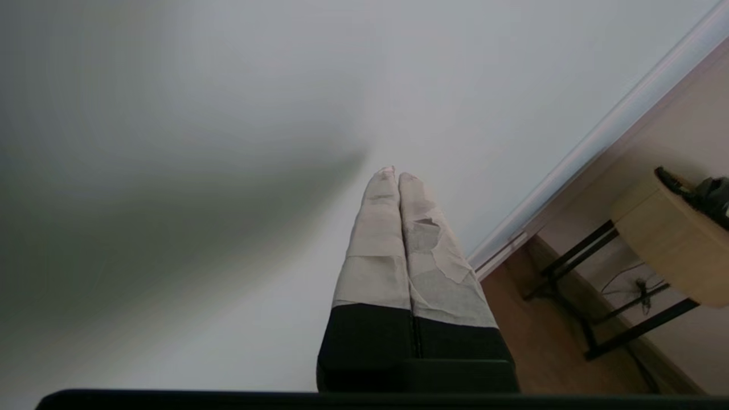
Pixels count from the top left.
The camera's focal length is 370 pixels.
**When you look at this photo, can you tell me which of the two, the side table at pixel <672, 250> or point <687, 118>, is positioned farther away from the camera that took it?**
Point <687, 118>

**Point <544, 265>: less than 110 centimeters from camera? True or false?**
False

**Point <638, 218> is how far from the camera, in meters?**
Approx. 1.069 meters

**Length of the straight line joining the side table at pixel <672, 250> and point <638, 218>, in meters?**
Approx. 0.122 meters

